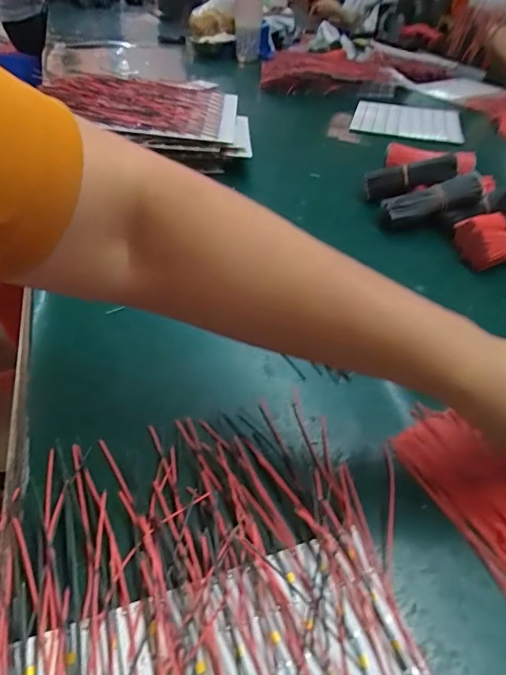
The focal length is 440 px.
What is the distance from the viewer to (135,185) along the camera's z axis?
215 millimetres

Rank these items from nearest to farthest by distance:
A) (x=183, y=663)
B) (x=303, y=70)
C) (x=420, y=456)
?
1. (x=183, y=663)
2. (x=420, y=456)
3. (x=303, y=70)

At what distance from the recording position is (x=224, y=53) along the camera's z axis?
139.9 centimetres

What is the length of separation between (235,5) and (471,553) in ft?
5.389

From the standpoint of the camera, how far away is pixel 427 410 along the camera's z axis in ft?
1.117

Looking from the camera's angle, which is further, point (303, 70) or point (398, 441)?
point (303, 70)

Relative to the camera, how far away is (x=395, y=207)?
557 millimetres

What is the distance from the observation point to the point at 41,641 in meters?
0.222

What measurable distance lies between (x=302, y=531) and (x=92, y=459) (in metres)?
0.148

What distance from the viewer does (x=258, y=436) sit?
1.072ft

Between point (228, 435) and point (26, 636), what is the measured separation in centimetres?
16.1

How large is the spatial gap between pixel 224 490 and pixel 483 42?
4.454 feet

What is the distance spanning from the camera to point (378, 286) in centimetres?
23.8

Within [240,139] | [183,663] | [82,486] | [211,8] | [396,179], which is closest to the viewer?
[183,663]

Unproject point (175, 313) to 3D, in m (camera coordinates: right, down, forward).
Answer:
(-0.046, -0.014, 0.260)

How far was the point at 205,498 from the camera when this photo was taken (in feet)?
0.921

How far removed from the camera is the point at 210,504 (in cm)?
28.0

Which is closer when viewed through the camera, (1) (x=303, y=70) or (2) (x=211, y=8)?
(1) (x=303, y=70)

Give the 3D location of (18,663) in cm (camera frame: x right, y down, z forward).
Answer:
(-11.4, 15.8, 21.4)

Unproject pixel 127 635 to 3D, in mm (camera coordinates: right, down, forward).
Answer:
(-64, 152, 226)

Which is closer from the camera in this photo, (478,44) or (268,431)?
(268,431)

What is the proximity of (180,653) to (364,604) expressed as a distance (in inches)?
3.96

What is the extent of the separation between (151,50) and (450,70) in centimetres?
110.4
